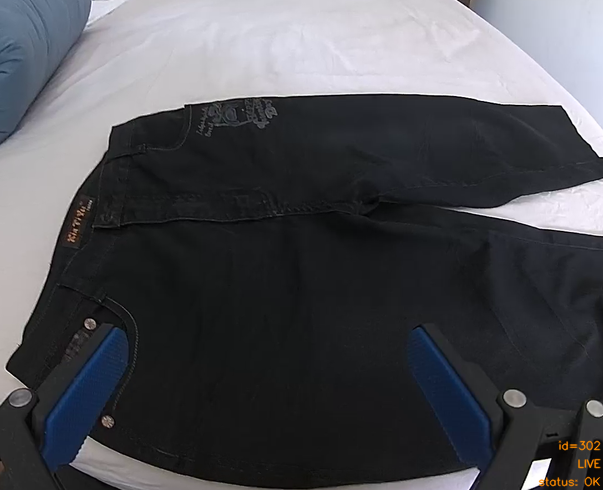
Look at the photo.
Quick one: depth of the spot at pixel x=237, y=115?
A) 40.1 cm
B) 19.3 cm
A)

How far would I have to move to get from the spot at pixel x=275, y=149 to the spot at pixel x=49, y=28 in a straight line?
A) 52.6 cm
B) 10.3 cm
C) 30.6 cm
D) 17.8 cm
A)

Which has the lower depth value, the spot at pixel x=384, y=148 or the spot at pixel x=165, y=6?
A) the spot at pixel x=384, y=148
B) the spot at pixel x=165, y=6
A)

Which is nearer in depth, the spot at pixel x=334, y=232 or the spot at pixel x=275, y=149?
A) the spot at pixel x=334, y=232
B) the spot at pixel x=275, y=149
A)

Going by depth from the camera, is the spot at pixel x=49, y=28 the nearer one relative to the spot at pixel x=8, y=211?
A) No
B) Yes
A)

